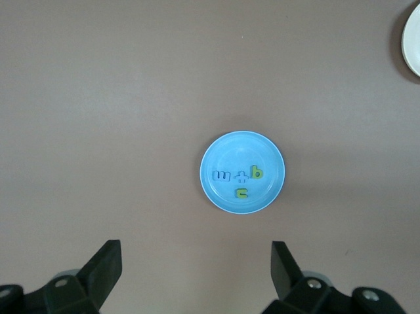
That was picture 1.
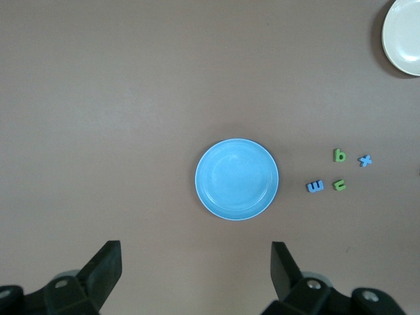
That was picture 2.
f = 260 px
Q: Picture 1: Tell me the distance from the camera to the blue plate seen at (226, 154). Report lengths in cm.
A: 61.3
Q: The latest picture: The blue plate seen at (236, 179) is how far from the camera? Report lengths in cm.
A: 62.9
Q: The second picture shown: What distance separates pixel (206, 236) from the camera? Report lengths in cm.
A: 65.4
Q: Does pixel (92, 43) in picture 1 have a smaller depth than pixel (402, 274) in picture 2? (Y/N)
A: Y
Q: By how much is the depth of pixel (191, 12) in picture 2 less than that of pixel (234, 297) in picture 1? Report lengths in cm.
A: 9.2
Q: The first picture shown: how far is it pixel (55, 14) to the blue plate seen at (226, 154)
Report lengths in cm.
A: 50.2
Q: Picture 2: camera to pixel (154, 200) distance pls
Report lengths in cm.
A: 64.0
